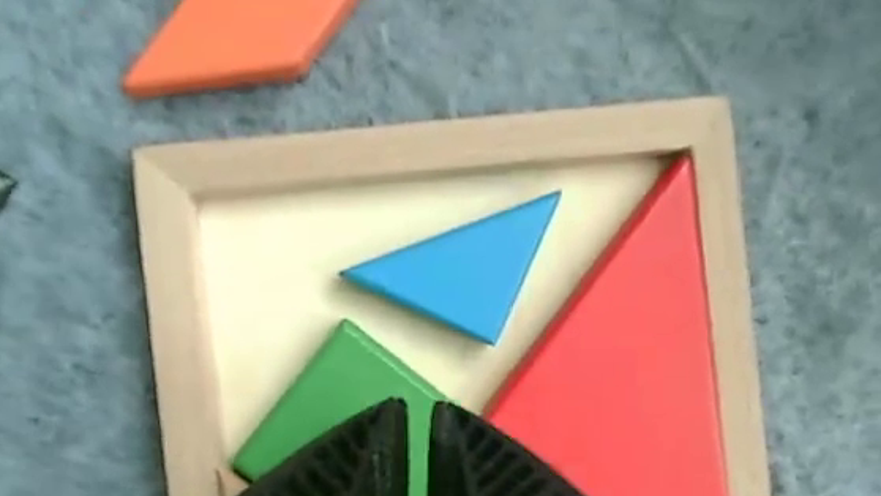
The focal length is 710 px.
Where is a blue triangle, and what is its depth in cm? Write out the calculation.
Pixel: (460, 267)
Edges: (449, 229), (490, 344)
Size in pixels = √((490 − 449)² + (344 − 229)²) = 122 px
Actual size ≈ 2.5 cm
Distance from the camera = focal length × actual size / size in pixels = 710 × 2.5 / 122 = 14.5 cm
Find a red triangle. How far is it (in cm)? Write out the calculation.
Pixel: (641, 383)
Edges: (489, 412), (715, 388)
Size in pixels = √((715 − 489)² + (412 − 388)²) = 227 px
Actual size ≈ 4.7 cm
Distance from the camera = focal length × actual size / size in pixels = 710 × 4.7 / 227 = 14.7 cm
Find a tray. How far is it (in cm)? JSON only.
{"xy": [160, 335], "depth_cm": 13.7}
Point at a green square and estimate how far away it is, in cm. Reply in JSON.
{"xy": [333, 398], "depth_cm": 13.9}
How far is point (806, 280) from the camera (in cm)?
16.0
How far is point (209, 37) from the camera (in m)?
0.14
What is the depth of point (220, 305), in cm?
14.4
